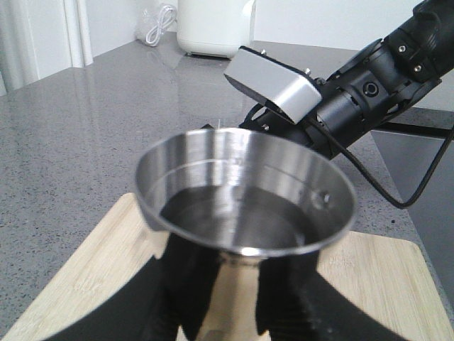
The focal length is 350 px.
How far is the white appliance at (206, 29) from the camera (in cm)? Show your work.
Actual size: about 20.4 cm
Edge pixels: (177, 29), (252, 29)
Apparent size = 252 - 177 = 75 px
Distance = focal length * actual size / apparent size = 350 * 20.4 / 75 = 95.2 cm
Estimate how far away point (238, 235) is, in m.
0.097
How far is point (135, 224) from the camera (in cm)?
30.7
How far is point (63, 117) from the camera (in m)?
0.546
